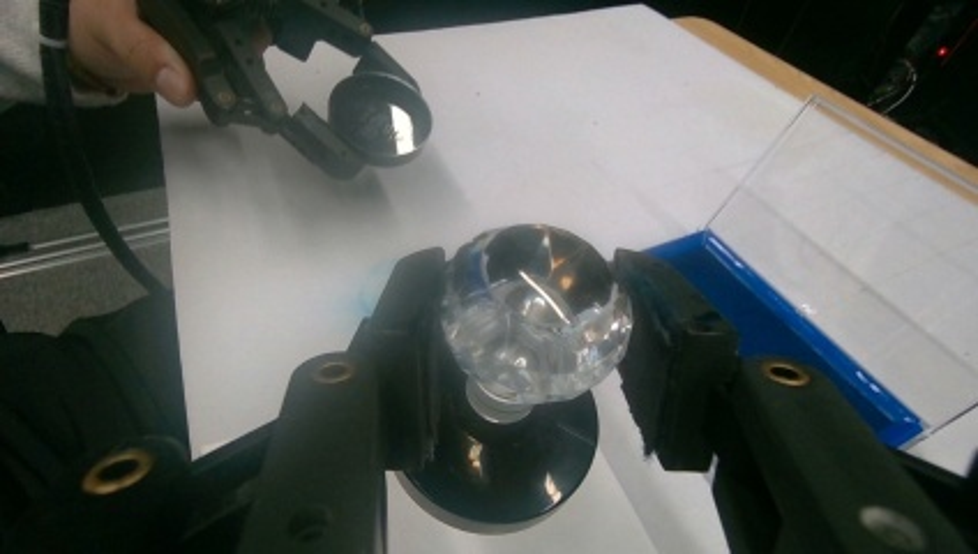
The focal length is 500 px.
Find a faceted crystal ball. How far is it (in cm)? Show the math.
Pixel: (533, 305)
Endpoints: (441, 315), (630, 315)
Span in pixels = 630 - 441 = 189 px
Actual span ≈ 3.2 cm
Depth = focal length * actual span / span in pixels = 500 * 3.2 / 189 = 8.5 cm
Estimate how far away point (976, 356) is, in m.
0.253
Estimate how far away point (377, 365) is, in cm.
7.5
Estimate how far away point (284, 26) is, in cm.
27.0
